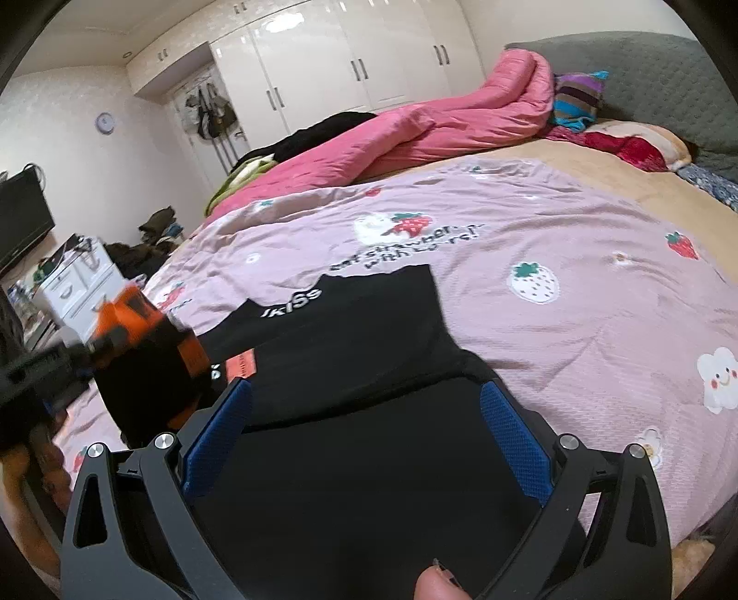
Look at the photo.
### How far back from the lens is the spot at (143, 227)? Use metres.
1.734 m

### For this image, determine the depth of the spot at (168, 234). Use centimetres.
186.5 cm

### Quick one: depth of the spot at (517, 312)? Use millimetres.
268 mm

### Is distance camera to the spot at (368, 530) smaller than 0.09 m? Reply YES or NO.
NO

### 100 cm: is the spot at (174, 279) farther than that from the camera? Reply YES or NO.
NO

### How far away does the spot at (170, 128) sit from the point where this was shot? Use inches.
89.3 in

